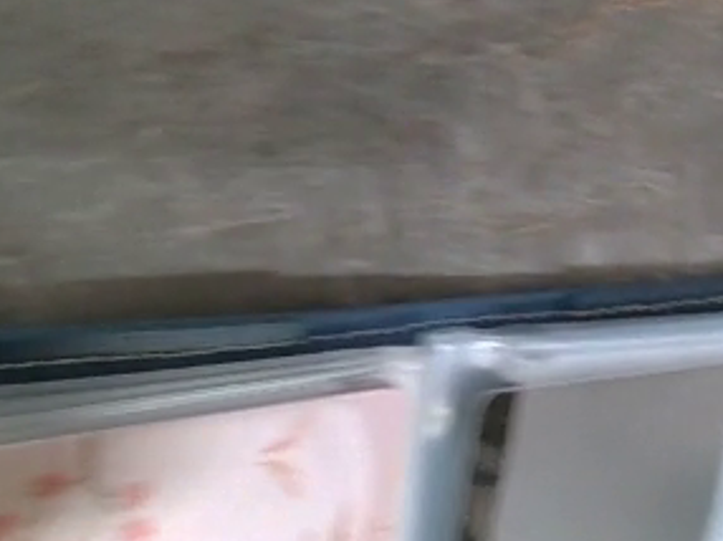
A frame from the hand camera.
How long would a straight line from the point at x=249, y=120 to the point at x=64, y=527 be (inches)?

1.9 inches

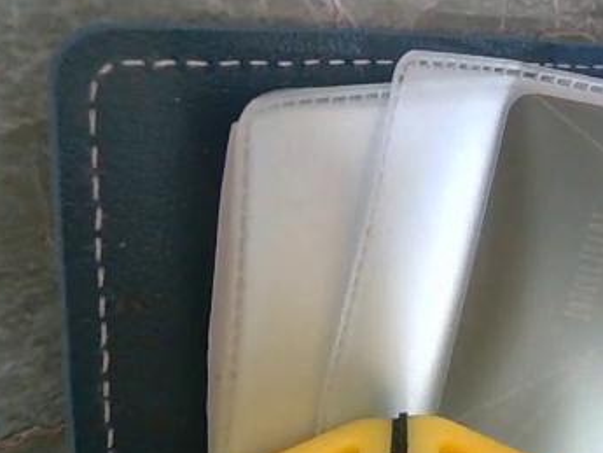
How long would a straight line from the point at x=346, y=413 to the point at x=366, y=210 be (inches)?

1.1 inches

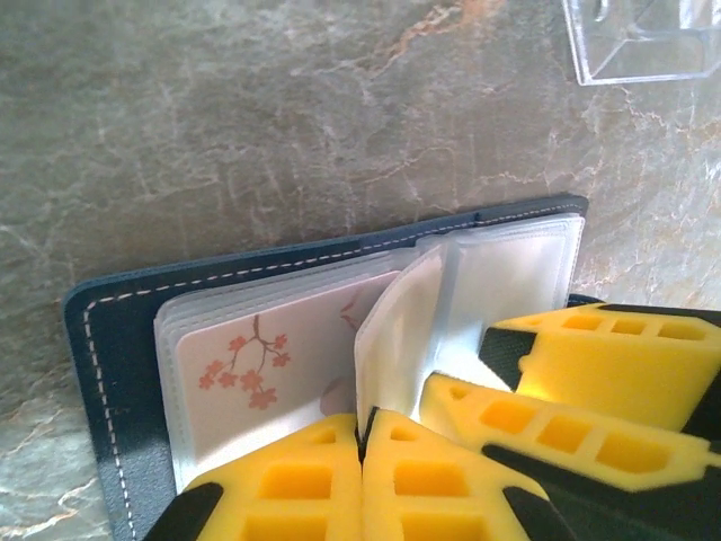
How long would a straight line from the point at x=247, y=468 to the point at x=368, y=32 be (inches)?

3.3 inches

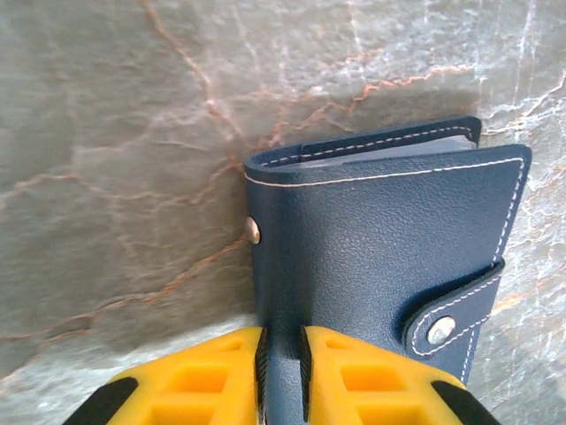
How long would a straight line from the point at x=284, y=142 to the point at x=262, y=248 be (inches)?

1.0 inches

